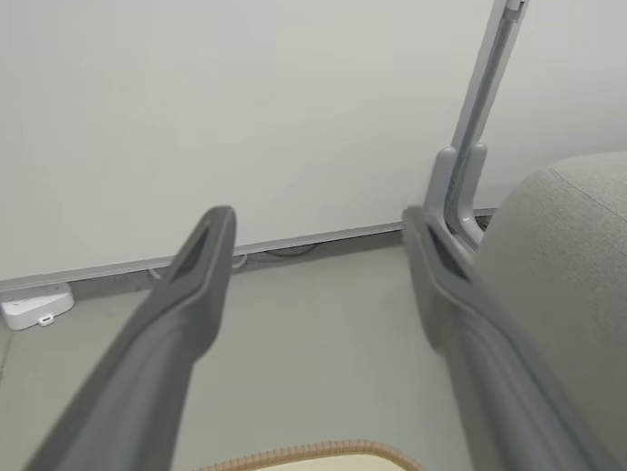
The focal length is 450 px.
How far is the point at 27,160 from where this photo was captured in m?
0.563

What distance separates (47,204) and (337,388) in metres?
0.474

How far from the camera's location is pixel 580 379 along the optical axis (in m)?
0.511

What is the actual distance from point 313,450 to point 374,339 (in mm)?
341

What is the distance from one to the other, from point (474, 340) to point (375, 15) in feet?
2.088

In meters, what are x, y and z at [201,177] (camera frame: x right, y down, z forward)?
(-0.166, -0.087, 0.666)

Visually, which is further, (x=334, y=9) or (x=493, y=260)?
(x=493, y=260)

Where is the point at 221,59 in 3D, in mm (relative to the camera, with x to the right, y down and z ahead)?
(-121, -231, 570)

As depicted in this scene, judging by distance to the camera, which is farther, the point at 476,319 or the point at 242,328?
the point at 242,328

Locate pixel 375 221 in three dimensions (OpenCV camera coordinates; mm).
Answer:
(120, -28, 861)

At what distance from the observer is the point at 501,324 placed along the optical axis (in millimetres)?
69

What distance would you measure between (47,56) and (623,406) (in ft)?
2.420

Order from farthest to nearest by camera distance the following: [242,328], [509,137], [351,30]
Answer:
[509,137], [242,328], [351,30]

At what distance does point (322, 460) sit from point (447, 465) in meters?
0.245

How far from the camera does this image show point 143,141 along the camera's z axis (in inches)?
23.65

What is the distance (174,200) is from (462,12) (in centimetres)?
52.9

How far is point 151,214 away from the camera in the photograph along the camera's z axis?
672 mm

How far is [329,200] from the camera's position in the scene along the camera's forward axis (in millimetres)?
784

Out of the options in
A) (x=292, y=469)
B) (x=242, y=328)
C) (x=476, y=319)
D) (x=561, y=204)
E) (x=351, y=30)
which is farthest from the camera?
(x=242, y=328)

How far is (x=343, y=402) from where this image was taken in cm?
64.8

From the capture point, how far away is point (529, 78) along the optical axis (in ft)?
2.585

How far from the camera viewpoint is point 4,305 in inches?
26.71
